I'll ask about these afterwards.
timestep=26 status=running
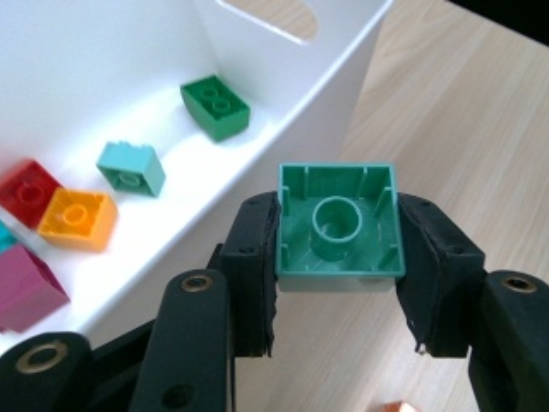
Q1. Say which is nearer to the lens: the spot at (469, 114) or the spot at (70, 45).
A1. spot at (70, 45)

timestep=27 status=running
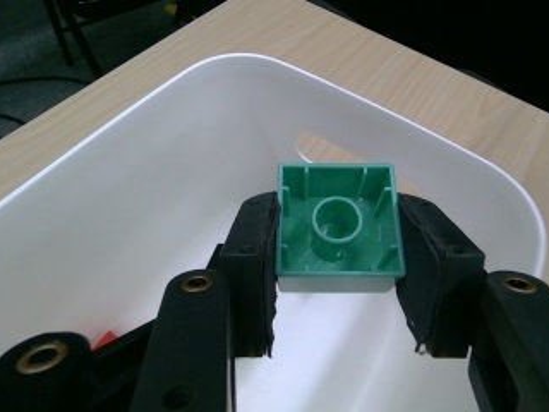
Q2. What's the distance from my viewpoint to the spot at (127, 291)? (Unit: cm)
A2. 23.8

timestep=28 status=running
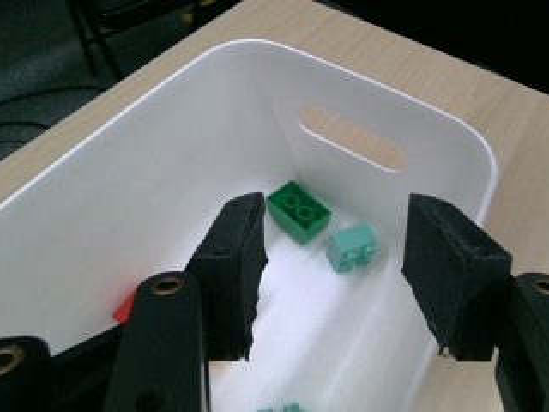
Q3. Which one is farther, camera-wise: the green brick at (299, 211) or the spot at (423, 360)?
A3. green brick at (299, 211)

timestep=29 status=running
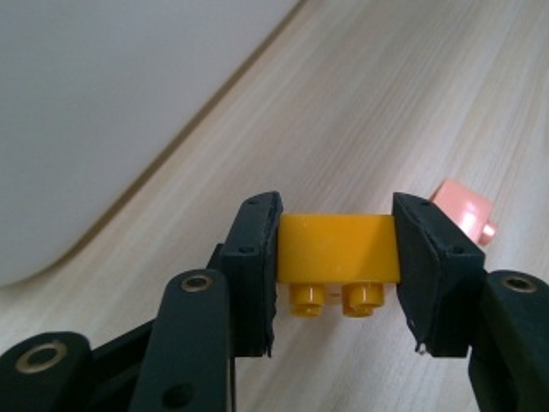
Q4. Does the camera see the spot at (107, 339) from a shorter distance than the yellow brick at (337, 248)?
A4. no

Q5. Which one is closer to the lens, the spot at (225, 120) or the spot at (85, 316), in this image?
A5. spot at (85, 316)

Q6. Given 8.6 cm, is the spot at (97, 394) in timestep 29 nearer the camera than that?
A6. yes

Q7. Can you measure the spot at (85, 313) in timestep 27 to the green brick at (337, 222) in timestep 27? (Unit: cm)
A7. 17.9

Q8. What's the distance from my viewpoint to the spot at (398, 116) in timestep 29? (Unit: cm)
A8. 18.1

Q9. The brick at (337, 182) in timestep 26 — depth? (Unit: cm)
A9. 9.5

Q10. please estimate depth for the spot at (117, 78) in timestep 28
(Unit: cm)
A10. 111.0

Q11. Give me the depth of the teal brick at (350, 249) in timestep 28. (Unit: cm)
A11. 27.6

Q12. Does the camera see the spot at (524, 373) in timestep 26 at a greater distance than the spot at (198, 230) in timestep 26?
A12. no

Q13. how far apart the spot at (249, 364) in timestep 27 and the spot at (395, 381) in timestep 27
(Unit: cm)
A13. 9.9

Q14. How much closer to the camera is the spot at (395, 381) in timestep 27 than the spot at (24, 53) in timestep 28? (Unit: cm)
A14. 127.5

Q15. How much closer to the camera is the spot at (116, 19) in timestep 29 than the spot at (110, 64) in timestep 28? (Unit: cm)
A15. 96.2

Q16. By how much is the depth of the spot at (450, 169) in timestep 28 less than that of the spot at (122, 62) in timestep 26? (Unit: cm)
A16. 6.5

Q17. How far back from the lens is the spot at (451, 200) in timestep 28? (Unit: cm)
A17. 21.8

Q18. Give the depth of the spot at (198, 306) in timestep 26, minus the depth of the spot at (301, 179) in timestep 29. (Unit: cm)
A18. -9.9

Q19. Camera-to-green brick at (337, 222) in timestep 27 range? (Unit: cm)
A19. 9.4

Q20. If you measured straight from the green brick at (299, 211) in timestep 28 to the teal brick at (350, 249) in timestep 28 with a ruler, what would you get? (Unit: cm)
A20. 5.5

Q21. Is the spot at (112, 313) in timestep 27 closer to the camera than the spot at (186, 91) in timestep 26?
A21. yes

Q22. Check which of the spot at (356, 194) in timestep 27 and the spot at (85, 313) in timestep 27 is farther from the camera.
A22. spot at (85, 313) in timestep 27

